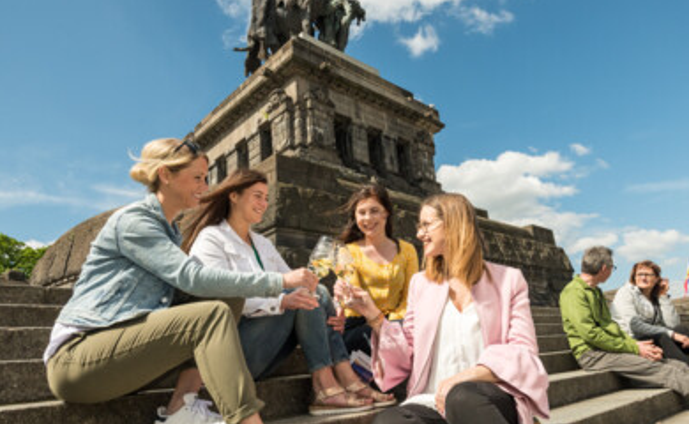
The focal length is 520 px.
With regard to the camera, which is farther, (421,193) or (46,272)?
(421,193)

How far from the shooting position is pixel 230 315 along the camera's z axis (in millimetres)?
2201

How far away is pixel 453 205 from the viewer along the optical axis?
102 inches

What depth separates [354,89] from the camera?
15173 millimetres

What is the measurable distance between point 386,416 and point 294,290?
923 mm

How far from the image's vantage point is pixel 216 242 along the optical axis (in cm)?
290

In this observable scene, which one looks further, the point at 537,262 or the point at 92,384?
the point at 537,262

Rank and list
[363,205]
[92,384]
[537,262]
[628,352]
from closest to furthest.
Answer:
[92,384] → [363,205] → [628,352] → [537,262]

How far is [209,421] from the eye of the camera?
2248 millimetres

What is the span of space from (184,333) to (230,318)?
0.64 feet

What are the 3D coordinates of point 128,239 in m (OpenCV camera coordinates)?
(-0.99, 0.13, 2.42)

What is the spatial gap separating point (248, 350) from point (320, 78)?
12473mm

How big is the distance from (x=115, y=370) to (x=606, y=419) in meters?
2.92

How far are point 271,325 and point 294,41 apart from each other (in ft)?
40.6

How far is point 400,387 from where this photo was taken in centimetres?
329

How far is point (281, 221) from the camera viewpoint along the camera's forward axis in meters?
6.62

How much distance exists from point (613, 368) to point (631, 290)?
102cm

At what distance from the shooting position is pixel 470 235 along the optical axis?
2.56 m

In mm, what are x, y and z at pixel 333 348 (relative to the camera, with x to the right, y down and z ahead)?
(-64, 823, 3102)

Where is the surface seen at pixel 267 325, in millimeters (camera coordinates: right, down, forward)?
(-420, 629, 2871)

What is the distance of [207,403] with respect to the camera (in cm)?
236

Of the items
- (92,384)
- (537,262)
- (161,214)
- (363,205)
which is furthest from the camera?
(537,262)

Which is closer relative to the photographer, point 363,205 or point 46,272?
point 363,205
